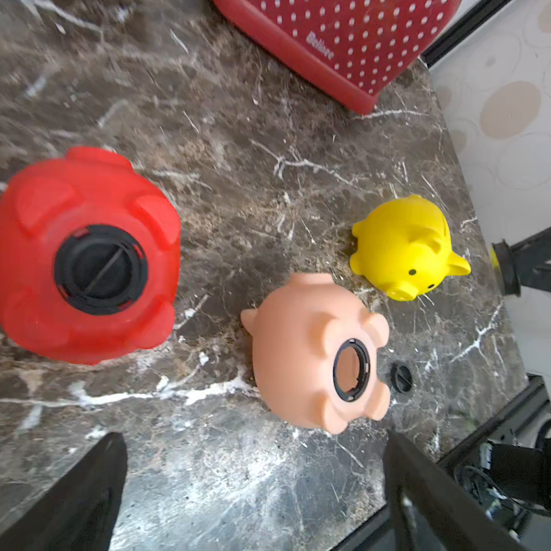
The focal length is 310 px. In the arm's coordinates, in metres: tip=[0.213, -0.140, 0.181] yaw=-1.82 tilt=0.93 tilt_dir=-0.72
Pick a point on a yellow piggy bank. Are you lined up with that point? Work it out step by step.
Yellow piggy bank: at (403, 257)
Going straight down, the gripper lands at: (135, 414)
Error right in the picture ≈ 0.250 m
Error up in the picture ≈ 0.143 m
Picture right, in the arm's axes = (cos(yaw), sin(yaw)) = (cos(-1.82), sin(-1.82)) = (-0.247, -0.969)
Picture up, in the arm's axes = (-sin(yaw), cos(yaw)) = (0.969, -0.247)
Move = error right × picture right + error up × picture up = 0.250 × (-0.247, -0.969) + 0.143 × (0.969, -0.247) = (0.077, -0.278) m
Goal = tip + move = (0.213, -0.140) + (0.077, -0.278) = (0.290, -0.418) m
Distance to move = √(0.077² + (-0.278)²) = 0.288 m
Lined up (within 0.02 m)? 0.288 ≥ 0.02, so no
